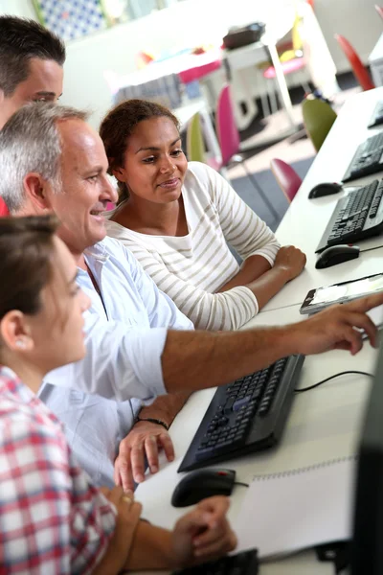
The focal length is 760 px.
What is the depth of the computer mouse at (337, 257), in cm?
203.3
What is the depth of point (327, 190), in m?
2.703
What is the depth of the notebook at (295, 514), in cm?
107.2
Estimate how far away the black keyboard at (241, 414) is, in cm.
137.8
